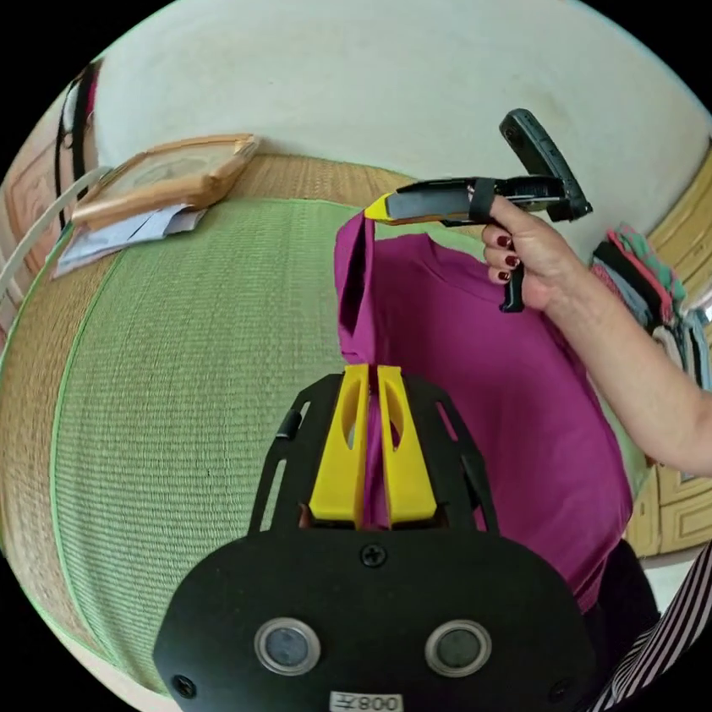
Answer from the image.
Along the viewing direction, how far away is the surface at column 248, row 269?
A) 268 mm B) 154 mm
A)

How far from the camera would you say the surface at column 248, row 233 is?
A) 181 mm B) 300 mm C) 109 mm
B)

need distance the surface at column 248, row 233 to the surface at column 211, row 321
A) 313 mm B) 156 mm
B)

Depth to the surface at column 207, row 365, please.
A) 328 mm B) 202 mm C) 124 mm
B)

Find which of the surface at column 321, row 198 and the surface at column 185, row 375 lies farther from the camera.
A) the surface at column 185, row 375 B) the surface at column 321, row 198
B)

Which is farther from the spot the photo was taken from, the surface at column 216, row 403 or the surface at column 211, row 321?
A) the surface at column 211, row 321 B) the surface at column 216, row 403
A)

